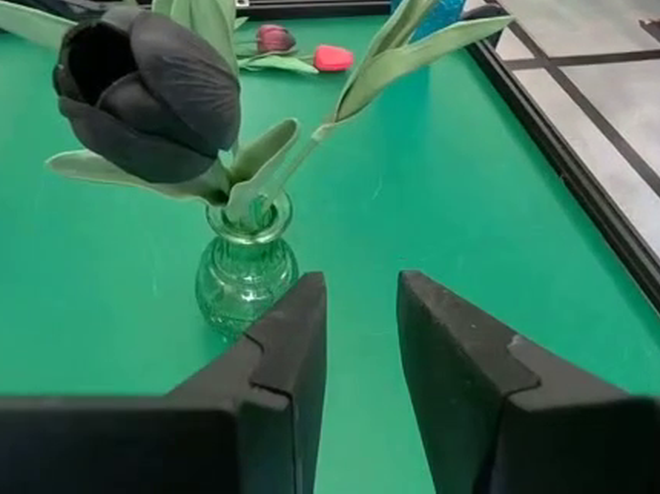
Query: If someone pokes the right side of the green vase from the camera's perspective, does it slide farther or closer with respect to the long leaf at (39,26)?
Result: closer
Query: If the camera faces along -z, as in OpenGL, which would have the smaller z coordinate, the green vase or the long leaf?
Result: the green vase
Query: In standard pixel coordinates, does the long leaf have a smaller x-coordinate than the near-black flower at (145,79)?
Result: yes
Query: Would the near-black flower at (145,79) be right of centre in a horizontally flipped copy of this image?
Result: yes
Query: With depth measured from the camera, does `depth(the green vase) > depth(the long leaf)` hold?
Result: yes
